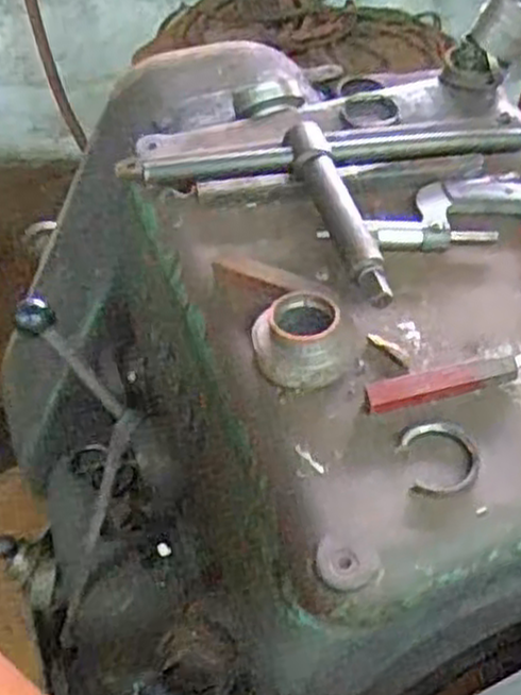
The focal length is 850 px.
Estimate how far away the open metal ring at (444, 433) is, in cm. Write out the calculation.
Edge pixels: (398, 448), (477, 448)
Physical size ≈ 4.1 cm
Size in pixels = 477 - 398 = 79 px
Distance from the camera = focal length · physical size / size in pixels = 850 · 4.1 / 79 = 44.1 cm
